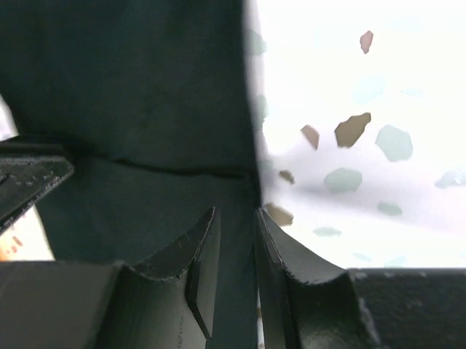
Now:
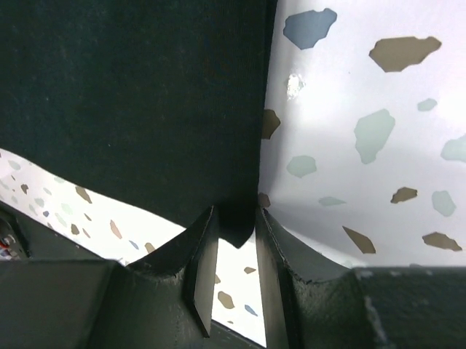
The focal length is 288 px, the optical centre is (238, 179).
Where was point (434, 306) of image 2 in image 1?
on the gripper
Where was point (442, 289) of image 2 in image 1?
on the gripper
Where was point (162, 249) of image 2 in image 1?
on the gripper
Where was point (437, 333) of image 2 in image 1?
on the gripper
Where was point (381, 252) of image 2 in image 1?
out of view
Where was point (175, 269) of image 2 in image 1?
on the gripper
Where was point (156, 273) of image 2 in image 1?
on the gripper
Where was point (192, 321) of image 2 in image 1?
on the gripper
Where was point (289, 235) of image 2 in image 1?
on the gripper
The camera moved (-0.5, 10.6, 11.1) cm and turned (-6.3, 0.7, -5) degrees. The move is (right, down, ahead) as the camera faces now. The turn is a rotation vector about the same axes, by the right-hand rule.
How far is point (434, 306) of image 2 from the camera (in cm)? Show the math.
In image 1: it moves with the camera, so can't triangulate
Depth ≈ 3.1 cm
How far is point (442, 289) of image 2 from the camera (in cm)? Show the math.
In image 1: it moves with the camera, so can't triangulate
Depth ≈ 3.2 cm
